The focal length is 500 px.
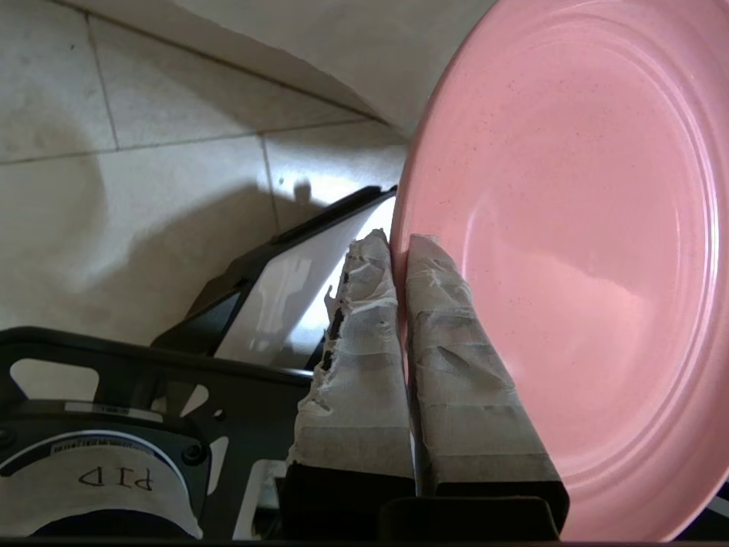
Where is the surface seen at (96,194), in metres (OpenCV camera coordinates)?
(-0.331, -0.098, 0.613)

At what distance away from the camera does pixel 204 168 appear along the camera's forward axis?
2.176 feet

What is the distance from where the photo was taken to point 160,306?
0.667 meters

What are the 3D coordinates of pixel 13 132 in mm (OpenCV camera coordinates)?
(-403, -162, 567)

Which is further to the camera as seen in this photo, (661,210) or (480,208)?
(661,210)

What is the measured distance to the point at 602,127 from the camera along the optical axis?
18.5 centimetres

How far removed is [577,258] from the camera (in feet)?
0.621

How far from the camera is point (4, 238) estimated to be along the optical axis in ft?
1.899

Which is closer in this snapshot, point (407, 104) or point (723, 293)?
point (723, 293)

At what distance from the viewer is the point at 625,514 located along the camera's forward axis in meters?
0.192

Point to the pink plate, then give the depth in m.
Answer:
(593, 260), 0.193 m

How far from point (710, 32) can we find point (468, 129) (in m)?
0.101

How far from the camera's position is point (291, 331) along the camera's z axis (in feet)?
1.631

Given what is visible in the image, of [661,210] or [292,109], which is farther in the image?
[292,109]

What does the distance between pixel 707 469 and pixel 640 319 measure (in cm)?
6.4

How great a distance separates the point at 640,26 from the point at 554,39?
0.038 meters

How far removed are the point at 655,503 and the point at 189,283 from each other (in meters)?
0.603

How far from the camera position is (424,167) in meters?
0.140
